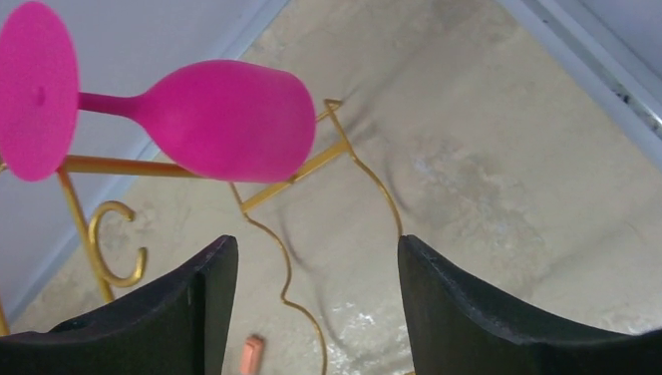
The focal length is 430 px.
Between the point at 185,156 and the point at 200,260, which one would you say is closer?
the point at 200,260

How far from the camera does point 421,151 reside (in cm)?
45.1

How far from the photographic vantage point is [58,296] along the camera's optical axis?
2.408ft

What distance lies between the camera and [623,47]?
38.8 cm

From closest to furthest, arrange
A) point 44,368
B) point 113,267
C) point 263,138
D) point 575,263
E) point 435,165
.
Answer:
point 44,368, point 263,138, point 575,263, point 435,165, point 113,267

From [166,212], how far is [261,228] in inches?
6.51

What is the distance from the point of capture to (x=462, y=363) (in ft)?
0.270

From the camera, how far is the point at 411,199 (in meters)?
0.455

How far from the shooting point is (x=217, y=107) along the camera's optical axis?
0.802 ft

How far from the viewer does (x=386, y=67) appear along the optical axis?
0.468 m

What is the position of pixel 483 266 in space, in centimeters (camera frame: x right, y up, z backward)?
(14.8, -7.8, -42.4)

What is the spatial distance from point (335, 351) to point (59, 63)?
417 millimetres

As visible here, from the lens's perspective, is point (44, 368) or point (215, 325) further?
point (215, 325)

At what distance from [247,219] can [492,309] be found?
474 mm

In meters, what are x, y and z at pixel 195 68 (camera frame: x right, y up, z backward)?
(-0.079, 0.069, -0.251)

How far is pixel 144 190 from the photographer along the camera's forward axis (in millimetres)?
634

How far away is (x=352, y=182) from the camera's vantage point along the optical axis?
1.593 ft

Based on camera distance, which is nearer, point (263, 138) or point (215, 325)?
point (215, 325)

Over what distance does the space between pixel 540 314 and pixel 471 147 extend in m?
0.367

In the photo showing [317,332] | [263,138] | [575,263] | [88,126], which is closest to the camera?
[263,138]

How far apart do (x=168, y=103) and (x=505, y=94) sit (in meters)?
0.316

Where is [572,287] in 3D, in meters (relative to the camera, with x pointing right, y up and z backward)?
(0.218, -0.090, -0.389)

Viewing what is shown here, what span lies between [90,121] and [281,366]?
0.383 m
